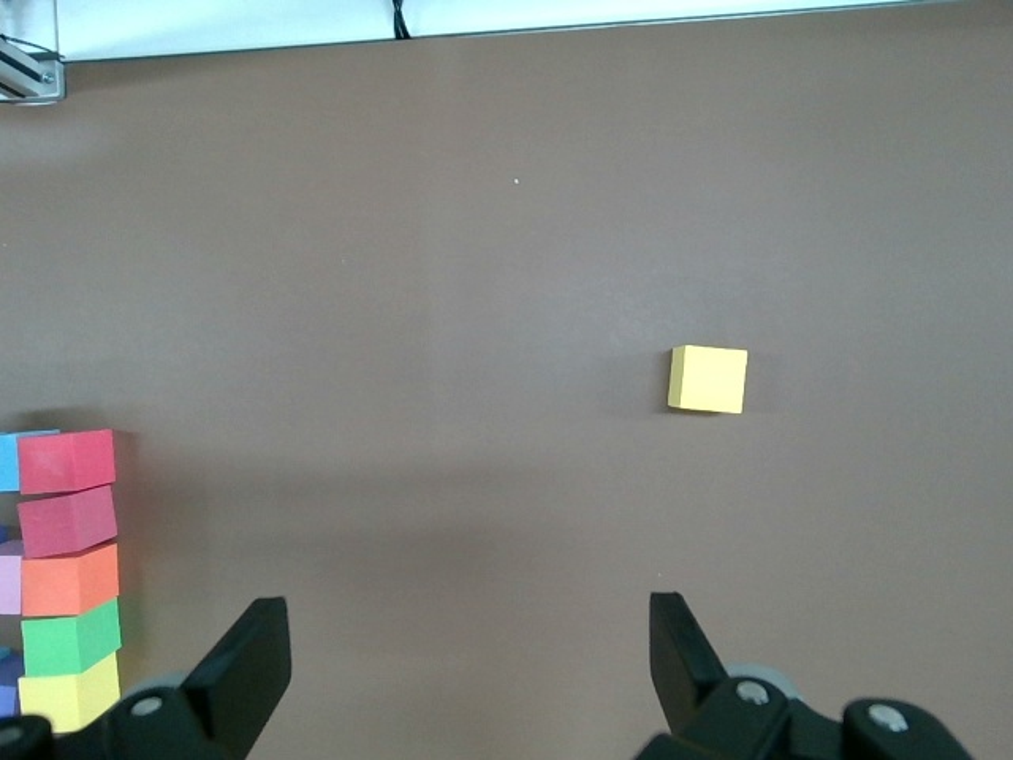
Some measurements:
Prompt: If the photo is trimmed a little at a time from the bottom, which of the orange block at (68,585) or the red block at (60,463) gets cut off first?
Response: the orange block

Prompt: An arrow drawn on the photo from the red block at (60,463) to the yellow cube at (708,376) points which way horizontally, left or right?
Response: right

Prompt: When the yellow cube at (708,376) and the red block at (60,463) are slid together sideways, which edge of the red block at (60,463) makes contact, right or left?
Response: right

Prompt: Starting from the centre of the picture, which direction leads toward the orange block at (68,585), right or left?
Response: left

